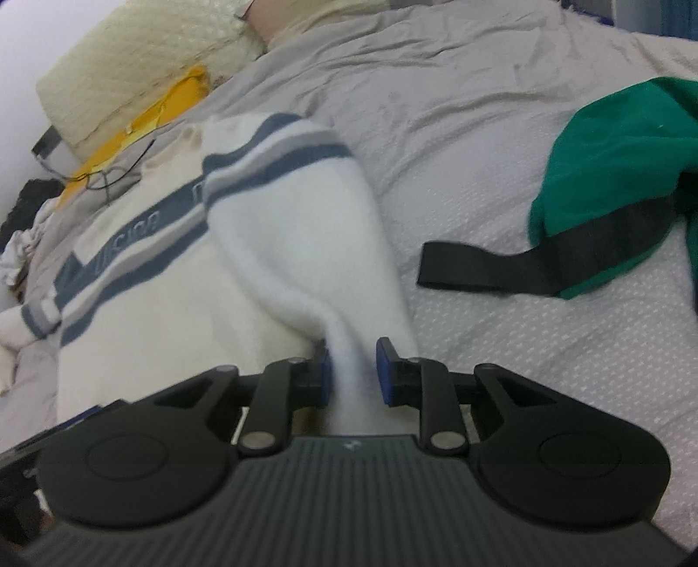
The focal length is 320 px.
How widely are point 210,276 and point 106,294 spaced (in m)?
0.186

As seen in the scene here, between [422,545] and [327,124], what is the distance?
41.7 cm

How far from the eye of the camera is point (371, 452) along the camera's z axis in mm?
54

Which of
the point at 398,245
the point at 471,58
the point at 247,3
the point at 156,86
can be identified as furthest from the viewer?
the point at 156,86

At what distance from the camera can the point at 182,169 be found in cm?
45.7

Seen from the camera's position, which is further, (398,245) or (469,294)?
(398,245)

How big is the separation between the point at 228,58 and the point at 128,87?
36.9cm

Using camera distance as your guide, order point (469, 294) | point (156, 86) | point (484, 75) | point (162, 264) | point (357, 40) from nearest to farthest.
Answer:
1. point (469, 294)
2. point (162, 264)
3. point (484, 75)
4. point (357, 40)
5. point (156, 86)

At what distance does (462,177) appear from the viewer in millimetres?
236

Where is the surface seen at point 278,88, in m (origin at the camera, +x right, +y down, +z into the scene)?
(-0.147, -0.353, 0.539)

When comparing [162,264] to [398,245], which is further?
[162,264]

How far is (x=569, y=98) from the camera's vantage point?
0.268 metres

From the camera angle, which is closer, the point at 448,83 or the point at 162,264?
the point at 162,264

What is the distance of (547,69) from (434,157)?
0.271m

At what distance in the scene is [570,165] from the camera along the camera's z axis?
178 mm

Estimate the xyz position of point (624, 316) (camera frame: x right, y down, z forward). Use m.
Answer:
(0.147, 0.025, 0.131)

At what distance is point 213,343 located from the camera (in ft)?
0.663

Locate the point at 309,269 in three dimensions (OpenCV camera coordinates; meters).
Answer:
(-0.027, -0.001, 0.189)

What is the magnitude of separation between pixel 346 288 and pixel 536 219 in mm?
127

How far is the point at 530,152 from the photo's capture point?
0.226 metres

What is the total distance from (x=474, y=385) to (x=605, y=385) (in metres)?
0.098

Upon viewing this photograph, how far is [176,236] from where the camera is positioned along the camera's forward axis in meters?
0.311

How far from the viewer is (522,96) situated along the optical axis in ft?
0.951
